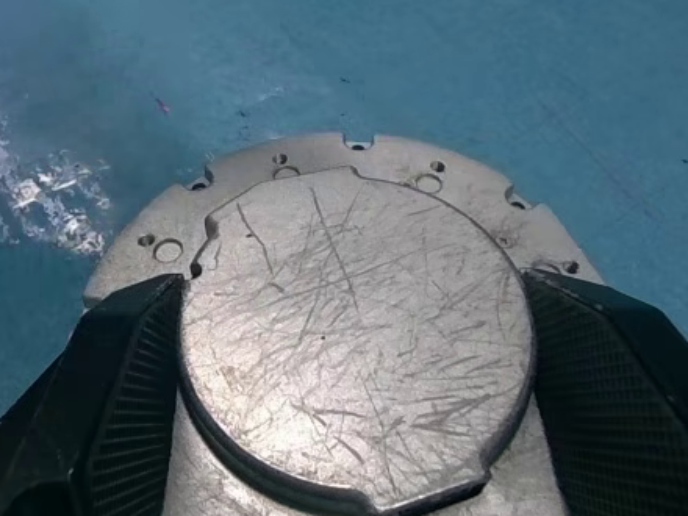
Give the depth of point (x=544, y=250) relative to the camera.
Answer: 11.2 centimetres from the camera.
Check: the motor housing at (x=258, y=185) nearer than 6.1 centimetres to camera?
Answer: No
Which is further off, the lid at (x=355, y=336) or point (x=10, y=305)?
Answer: point (x=10, y=305)
From the camera's point of view, which is nearer: point (x=679, y=283) or point (x=30, y=332)?
Answer: That's point (x=30, y=332).
Which object has the greater depth, point (x=340, y=250) or point (x=343, y=147)?
Answer: Point (x=343, y=147) is deeper.
Determine whether point (x=524, y=235) is located at a distance greater than 20 centimetres from the camera.
Answer: No
Distance, the lid at (x=355, y=336) to point (x=10, y=305)?
Answer: My estimate is 10.0 centimetres.
